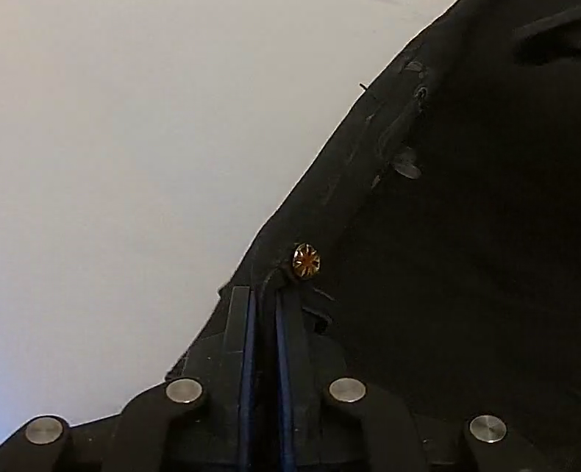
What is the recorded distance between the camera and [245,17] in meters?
0.328

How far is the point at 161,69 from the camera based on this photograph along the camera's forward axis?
0.304 m

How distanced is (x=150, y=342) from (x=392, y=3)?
31.6 cm

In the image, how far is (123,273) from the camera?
24.5cm

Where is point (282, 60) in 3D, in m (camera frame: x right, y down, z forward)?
(-0.005, -0.125, 0.310)

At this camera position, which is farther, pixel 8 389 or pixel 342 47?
pixel 342 47

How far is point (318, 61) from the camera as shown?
31.0 cm

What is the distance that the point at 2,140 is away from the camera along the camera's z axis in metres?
0.276

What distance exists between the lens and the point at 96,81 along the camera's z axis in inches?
11.73

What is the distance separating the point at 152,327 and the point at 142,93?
0.164 metres

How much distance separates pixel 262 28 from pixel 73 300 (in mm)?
238

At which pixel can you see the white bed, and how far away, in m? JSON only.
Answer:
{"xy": [145, 20], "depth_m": 0.325}

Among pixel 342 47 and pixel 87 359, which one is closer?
pixel 87 359

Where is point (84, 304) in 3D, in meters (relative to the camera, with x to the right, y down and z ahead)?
(-0.115, 0.040, 0.236)

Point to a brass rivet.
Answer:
[304, 259]

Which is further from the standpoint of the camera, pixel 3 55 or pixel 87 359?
pixel 3 55

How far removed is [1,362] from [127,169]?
0.144 m

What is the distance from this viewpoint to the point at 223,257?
249 mm

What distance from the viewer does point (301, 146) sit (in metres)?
0.281
